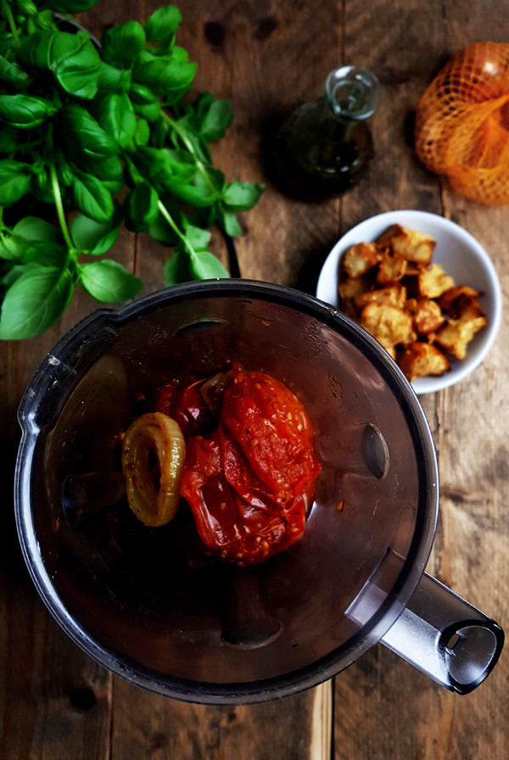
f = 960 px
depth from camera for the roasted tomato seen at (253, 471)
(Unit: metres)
Roughly 0.448 metres from the viewpoint.

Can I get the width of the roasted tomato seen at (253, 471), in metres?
0.062 metres wide.

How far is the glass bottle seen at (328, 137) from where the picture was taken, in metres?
Estimated at 0.575 metres.

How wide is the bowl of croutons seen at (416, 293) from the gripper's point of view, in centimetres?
Probably around 11.1 centimetres.

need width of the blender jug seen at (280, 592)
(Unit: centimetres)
Roughly 19.7 centimetres.

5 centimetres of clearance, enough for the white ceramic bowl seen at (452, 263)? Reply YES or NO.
NO.

